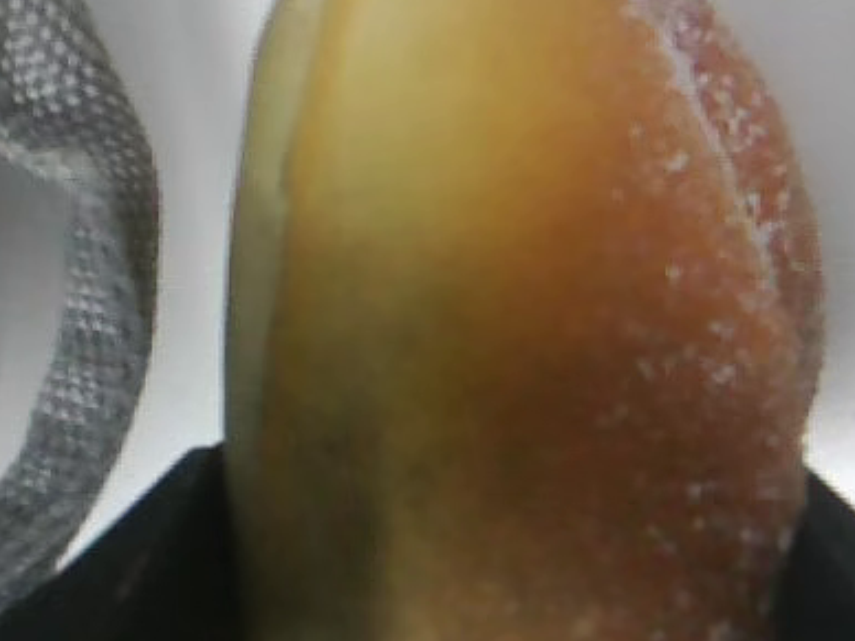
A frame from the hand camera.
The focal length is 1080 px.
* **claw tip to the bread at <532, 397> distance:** 4.0cm
